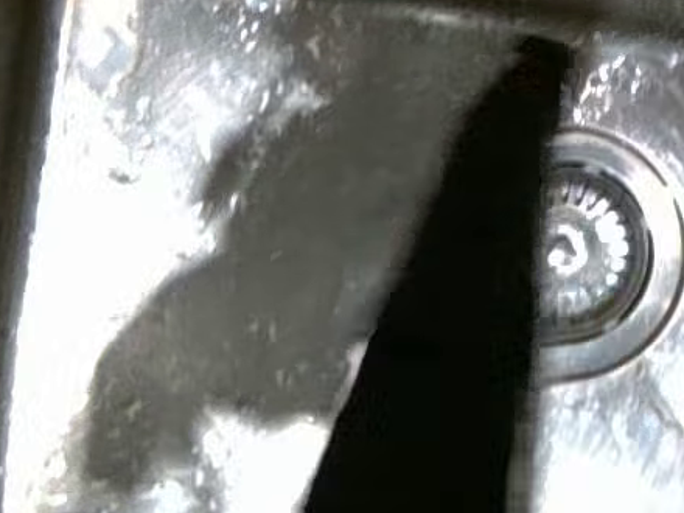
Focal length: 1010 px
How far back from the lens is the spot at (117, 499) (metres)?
Estimated at 0.488 m.
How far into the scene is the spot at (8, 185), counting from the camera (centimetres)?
It's 46.0 cm away.
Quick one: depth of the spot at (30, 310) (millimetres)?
It's roughly 482 mm from the lens.
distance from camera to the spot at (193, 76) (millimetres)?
Roughly 463 mm from the viewpoint.
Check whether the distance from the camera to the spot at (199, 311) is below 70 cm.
Yes
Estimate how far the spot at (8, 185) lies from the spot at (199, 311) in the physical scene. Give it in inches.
3.8 in
